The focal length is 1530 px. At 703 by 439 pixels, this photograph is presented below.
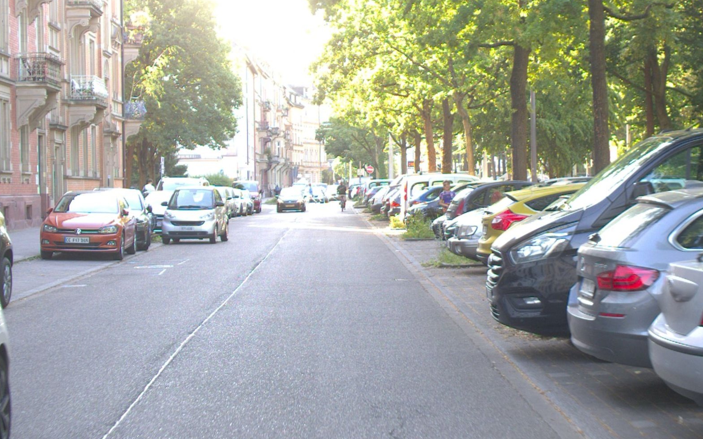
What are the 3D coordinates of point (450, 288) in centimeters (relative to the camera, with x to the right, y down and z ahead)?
(146, 101, 2248)

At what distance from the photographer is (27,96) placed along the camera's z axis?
4903cm

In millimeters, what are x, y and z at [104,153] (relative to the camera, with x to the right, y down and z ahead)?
(-10351, -2755, 64243)

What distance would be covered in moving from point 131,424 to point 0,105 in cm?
3641

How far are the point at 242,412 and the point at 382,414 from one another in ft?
3.18

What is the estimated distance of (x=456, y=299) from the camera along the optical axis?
67.9 ft

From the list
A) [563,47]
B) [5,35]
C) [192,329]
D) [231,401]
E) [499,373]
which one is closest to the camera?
[231,401]

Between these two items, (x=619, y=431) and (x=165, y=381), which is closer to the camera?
(x=619, y=431)

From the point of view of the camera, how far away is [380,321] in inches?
687

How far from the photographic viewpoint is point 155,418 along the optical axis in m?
10.3

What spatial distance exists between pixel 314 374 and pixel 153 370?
1.39 meters

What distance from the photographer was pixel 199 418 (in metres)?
10.2

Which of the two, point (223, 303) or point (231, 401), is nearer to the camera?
point (231, 401)

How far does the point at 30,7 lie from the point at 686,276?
43.1m

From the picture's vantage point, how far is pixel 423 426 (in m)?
10.1

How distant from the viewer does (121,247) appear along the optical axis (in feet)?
106

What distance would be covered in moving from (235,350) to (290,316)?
370 centimetres

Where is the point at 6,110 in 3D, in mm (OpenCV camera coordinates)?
(-10325, -3251, 45934)

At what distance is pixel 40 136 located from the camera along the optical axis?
2020 inches

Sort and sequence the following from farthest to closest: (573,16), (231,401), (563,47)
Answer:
(563,47) → (573,16) → (231,401)

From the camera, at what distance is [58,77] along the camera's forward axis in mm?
50599

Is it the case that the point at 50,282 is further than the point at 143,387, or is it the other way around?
the point at 50,282

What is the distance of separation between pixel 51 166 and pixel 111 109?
864 cm
